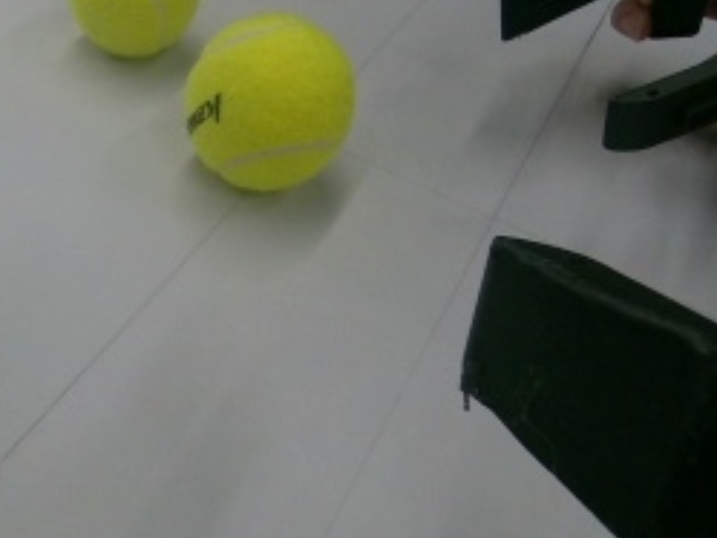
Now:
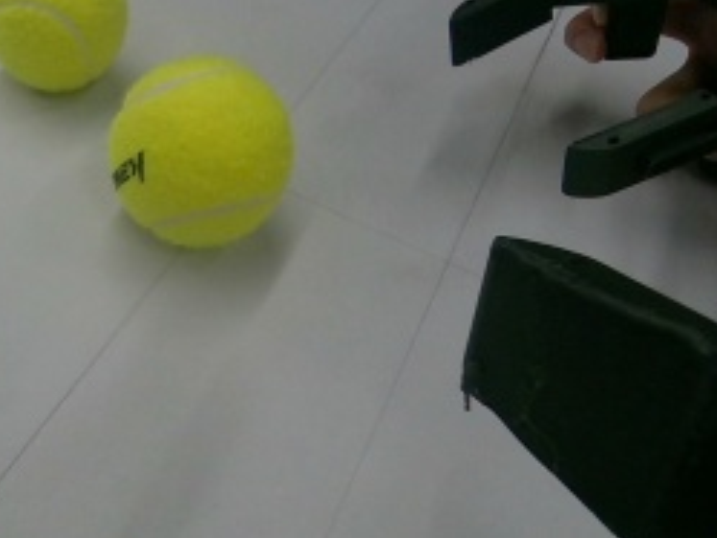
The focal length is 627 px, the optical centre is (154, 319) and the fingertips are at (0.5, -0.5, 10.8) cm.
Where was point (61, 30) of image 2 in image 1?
out of view
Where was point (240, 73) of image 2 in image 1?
[312, 27]
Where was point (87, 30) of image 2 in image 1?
out of view
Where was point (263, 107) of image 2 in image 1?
[331, 58]
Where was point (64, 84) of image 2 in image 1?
[140, 50]
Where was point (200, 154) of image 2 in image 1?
[273, 95]
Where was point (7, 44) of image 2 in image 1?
[91, 9]
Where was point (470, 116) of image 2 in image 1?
[519, 91]
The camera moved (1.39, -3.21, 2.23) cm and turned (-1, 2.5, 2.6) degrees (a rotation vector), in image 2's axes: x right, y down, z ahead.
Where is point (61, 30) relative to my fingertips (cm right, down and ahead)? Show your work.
In image 1: out of view, so can't triangulate
Depth by eye ≈ 25.7 cm
Right of the camera ≈ -3.8 cm
Down from the camera ≈ -12.0 cm
Offset = (right, down, depth) - fingertips = (-3.8, -12.0, 25.7) - (0.5, -0.5, 10.8) = (-4.3, -11.5, 14.9) cm
Is that point where the fingertips would close? no
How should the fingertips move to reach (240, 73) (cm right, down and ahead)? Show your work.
In image 1: (312, 27)
Lens distortion: small
Without the rotation = (312, 27) rotated by (1, -2.5, -2.6) degrees = (271, 10)
Disparity in y = 10 - 73 = -63 px
Pixels from centre = 10 - 319 = -309 px
Depth = (focal length * move down - pixels from centre * move ahead) / disparity = (627 * (-3.21) - (-309) * 2.23) / (-63) = (-2012.67 - (-689.07)) / (-63) = -1323.6 / (-63) = 21.0 cm
Right of the camera = (x - centre x) * depth / focal length = (240 - 154) * 21.0 / 627 = 2.9 cm
Down from the camera = (y - centre y) * depth / focal length = (73 - 319) * 21.0 / 627 = -8.2 cm
Offset = (right, down, depth) - fingertips = (2.9, -8.2, 21.0) - (0.5, -0.5, 10.8) = (2.4, -7.7, 10.2) cm
Is that point where the fingertips would close? no
